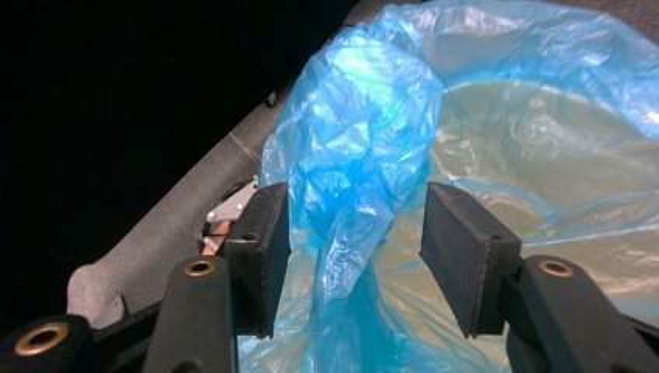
Which is nearer to the camera, would you say: pixel column 188, row 143 or pixel column 27, row 162? Answer in a sentence. Answer: Of pixel column 188, row 143 and pixel column 27, row 162, the one in front from the camera's view is pixel column 27, row 162.
Which is nearer to the camera, would you say: pixel column 205, row 22 or pixel column 261, row 120? Answer in a sentence. Answer: Of pixel column 205, row 22 and pixel column 261, row 120, the one in front from the camera's view is pixel column 205, row 22.
What's the spatial distance between pixel column 56, row 207 and pixel column 261, row 120? Answer in a sentence. Answer: Between pixel column 56, row 207 and pixel column 261, row 120, the distance is 0.86 meters.
How far from pixel column 83, row 179 is pixel column 184, row 80? Answer in a sentence. Answer: The segment joining pixel column 184, row 80 and pixel column 83, row 179 has a length of 0.50 meters.
